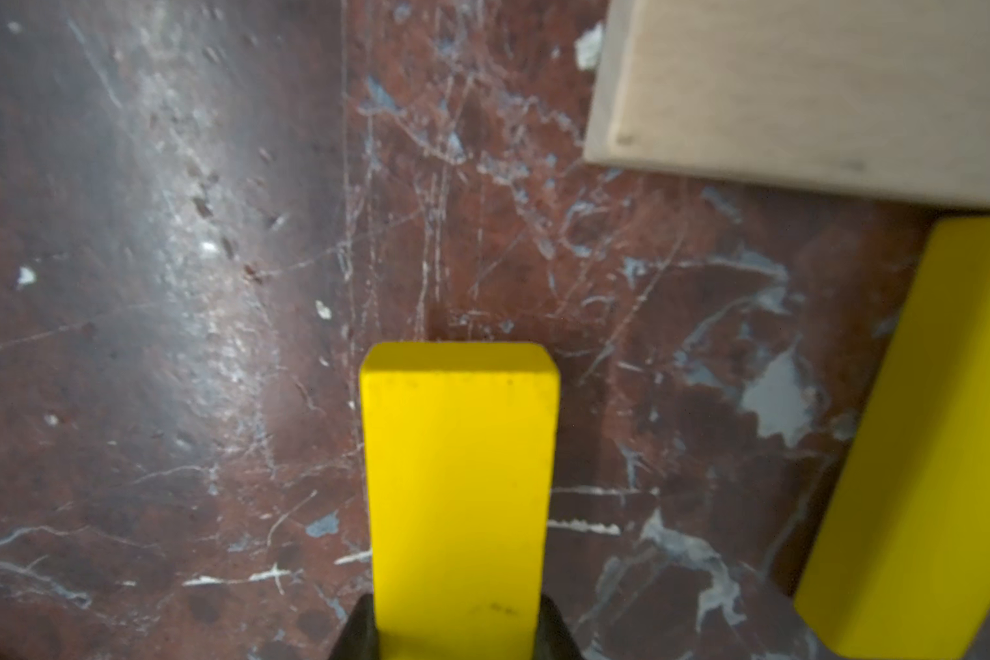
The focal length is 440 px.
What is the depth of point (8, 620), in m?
0.12
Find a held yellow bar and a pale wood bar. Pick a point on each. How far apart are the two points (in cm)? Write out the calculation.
Held yellow bar: pixel (460, 483), depth ≈ 6.8 cm
Pale wood bar: pixel (841, 79), depth ≈ 6.4 cm
Offset across the image ≈ 7.8 cm
Depth offset = 6.8 − 6.4 = 0.4 cm
Total distance = √(offset across the image² + depth offset²) = √(7.8² + 0.4²) = 7.8 cm
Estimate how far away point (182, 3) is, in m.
0.07
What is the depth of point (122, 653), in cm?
12.0
